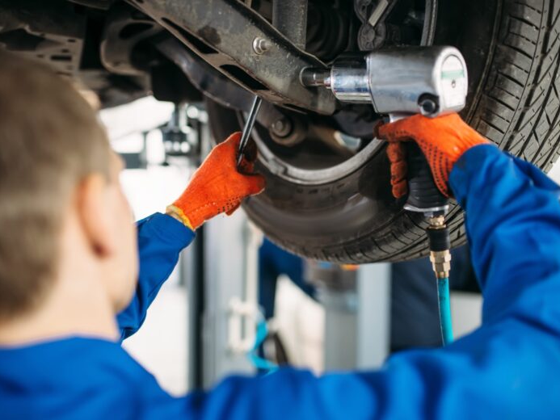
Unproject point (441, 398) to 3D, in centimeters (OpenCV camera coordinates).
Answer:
(13, 16, 59)

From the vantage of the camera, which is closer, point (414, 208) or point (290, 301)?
point (414, 208)

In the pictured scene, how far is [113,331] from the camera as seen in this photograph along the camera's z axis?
656 mm

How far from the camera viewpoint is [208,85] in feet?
4.04

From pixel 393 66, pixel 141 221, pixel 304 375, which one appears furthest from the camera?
pixel 141 221

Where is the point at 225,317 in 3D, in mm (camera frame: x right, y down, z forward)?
(-208, 414, 2719)

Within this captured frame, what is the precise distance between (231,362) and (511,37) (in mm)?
2117

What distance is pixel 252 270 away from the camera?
9.11ft

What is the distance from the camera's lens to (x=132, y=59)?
1369 millimetres

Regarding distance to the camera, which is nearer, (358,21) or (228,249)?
(358,21)

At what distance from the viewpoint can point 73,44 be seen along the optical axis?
128 cm

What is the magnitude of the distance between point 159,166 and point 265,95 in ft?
5.12

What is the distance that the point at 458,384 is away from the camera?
0.59 metres

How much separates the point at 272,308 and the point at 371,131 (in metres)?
2.35

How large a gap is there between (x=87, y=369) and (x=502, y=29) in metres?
0.62

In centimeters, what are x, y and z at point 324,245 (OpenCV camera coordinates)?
(7, 6, 116)

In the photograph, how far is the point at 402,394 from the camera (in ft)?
1.94

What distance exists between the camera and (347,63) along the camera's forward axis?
2.83 ft

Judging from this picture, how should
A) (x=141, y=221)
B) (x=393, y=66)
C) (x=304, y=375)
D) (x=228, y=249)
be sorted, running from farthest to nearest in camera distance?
(x=228, y=249) → (x=141, y=221) → (x=393, y=66) → (x=304, y=375)

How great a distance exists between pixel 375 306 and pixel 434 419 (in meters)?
2.25

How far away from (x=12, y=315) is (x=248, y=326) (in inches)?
88.7

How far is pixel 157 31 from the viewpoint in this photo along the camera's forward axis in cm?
130
